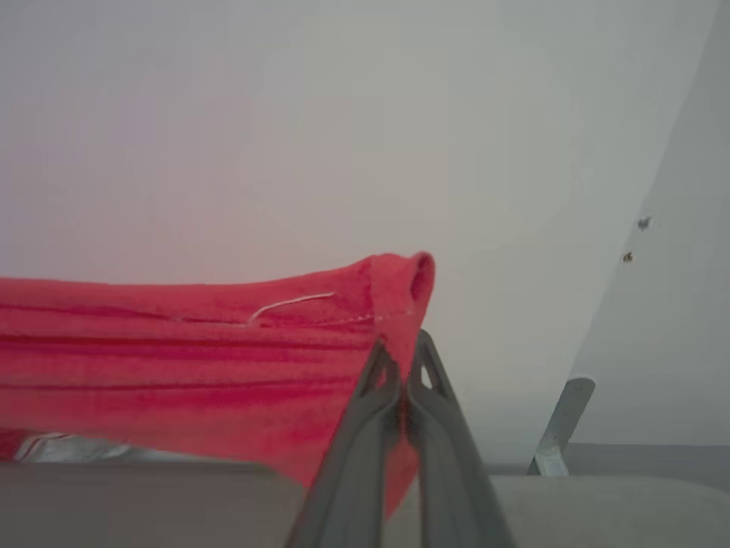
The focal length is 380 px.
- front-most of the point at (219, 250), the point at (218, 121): the point at (218, 121)
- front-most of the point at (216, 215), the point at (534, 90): the point at (534, 90)
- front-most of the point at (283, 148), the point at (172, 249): the point at (283, 148)
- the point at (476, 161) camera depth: 254 millimetres
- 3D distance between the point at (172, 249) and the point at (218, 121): 103 millimetres
